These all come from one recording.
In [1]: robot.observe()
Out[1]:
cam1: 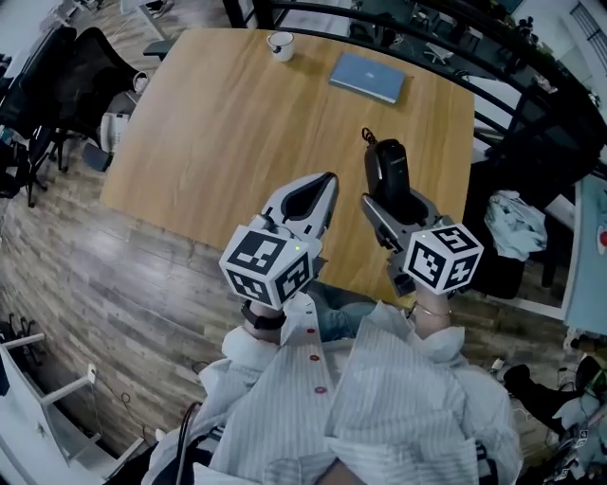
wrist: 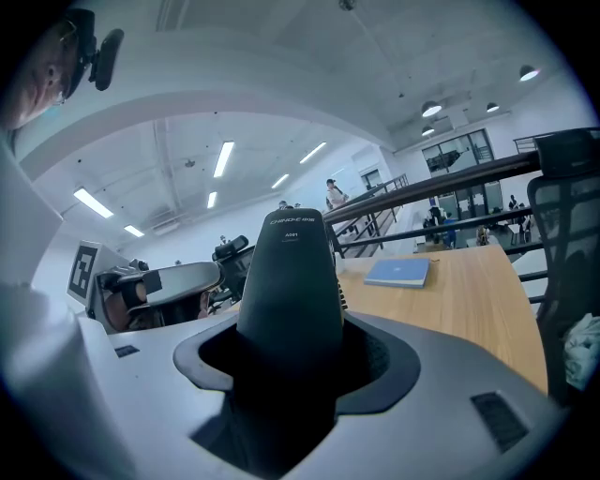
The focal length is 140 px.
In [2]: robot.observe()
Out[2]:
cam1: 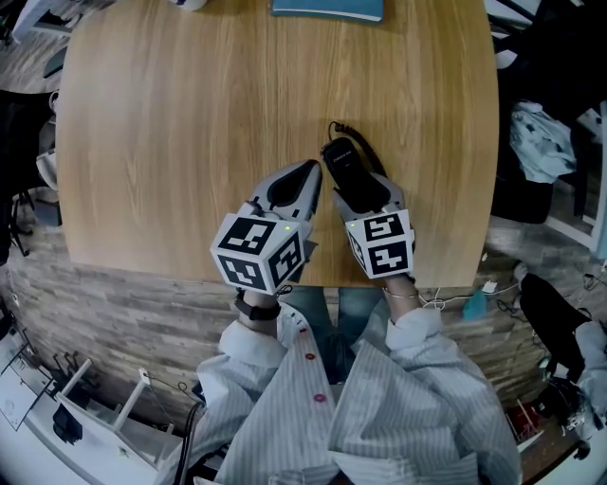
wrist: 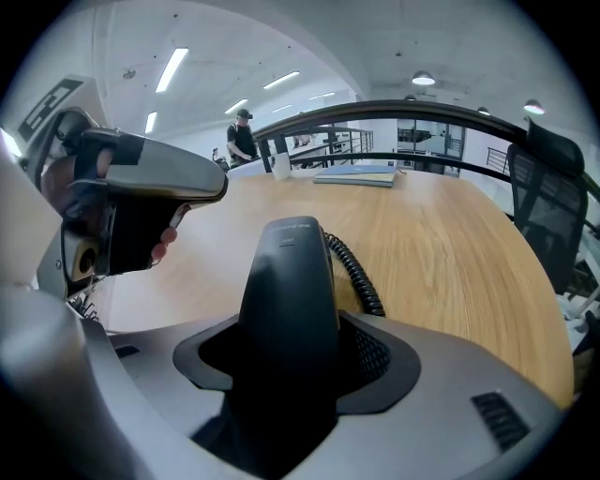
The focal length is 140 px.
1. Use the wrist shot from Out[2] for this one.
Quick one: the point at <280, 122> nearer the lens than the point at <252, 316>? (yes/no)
no
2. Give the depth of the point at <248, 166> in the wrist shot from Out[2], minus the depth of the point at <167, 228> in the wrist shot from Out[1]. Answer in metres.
-2.39 metres
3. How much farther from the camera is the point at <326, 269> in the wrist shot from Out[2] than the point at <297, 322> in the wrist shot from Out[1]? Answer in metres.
0.02 metres
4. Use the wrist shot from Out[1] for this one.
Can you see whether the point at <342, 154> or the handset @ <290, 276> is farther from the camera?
the point at <342, 154>
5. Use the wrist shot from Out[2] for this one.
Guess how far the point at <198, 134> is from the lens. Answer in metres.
3.60 metres
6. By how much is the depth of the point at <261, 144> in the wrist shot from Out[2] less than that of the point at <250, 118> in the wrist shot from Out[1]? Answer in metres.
1.68 metres
